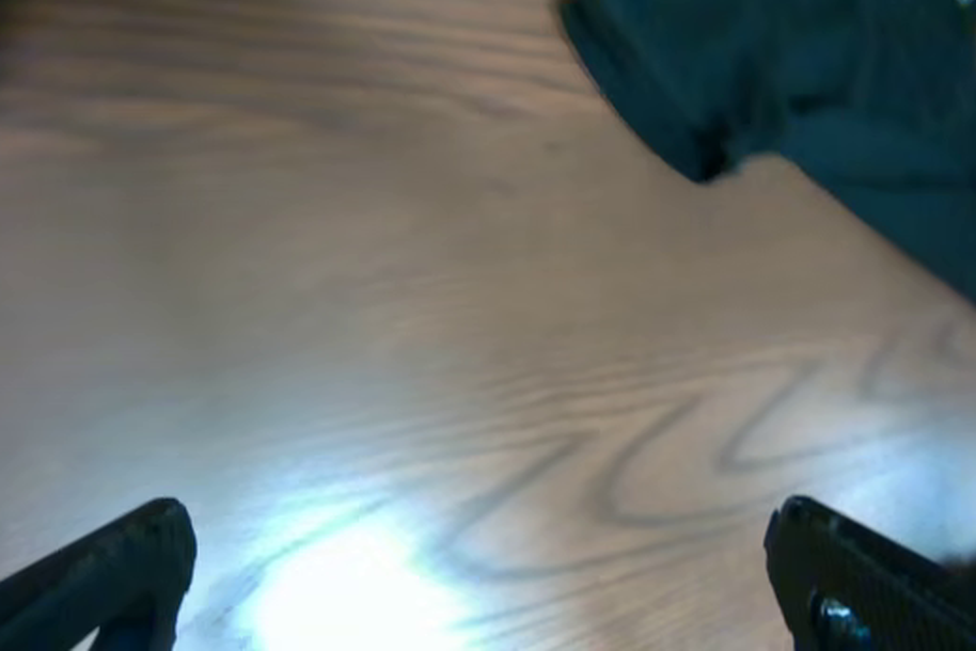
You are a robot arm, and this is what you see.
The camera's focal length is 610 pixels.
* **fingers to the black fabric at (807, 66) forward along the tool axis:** 37.9 centimeters
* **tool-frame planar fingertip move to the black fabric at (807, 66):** 22.3 centimeters to the right, then 4.1 centimeters up
